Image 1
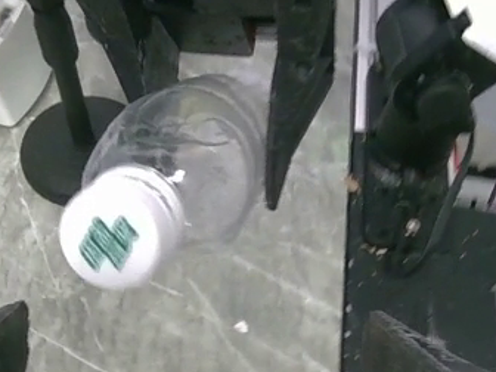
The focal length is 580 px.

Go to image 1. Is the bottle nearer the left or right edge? left
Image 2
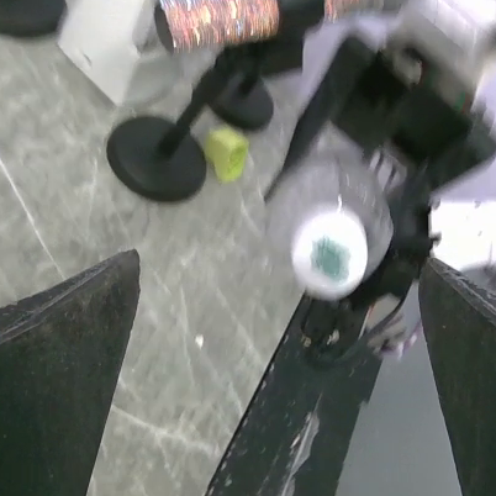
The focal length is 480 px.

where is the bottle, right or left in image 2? right
